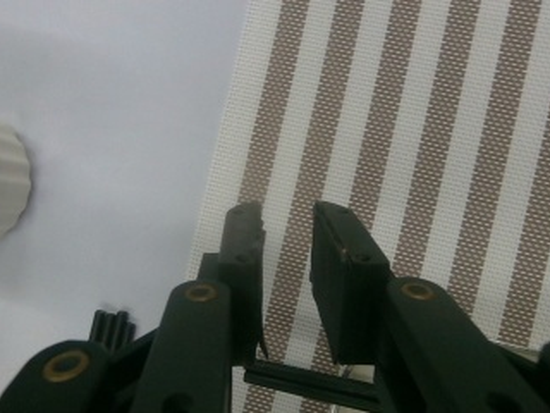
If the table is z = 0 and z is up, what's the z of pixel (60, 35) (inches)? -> 0.0 in
